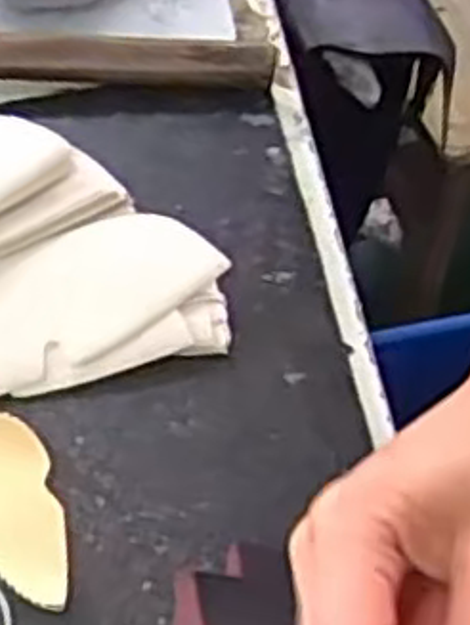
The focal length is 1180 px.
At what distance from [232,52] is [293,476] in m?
0.214

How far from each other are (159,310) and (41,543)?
4.45 inches

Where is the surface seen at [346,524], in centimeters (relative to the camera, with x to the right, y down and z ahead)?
(2.9, 5.6, 31.3)

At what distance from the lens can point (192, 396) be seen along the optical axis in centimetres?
51.0

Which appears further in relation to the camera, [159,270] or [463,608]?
[159,270]

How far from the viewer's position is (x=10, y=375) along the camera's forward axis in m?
0.508

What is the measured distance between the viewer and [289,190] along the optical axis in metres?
0.559

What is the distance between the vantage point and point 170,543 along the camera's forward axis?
1.579 ft

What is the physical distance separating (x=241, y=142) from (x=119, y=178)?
0.064 meters

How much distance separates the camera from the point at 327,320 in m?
0.526

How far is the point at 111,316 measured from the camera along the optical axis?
516 mm

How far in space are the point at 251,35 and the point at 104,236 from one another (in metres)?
0.166

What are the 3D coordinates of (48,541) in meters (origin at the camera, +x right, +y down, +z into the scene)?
(-0.075, 0.093, 0.475)

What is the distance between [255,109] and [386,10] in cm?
11.6

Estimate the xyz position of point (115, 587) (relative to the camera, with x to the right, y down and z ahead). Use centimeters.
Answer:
(-4.8, 11.0, 47.2)

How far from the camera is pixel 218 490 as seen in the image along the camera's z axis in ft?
1.616

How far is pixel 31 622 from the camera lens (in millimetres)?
462

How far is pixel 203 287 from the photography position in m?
0.521

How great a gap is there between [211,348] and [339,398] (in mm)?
59
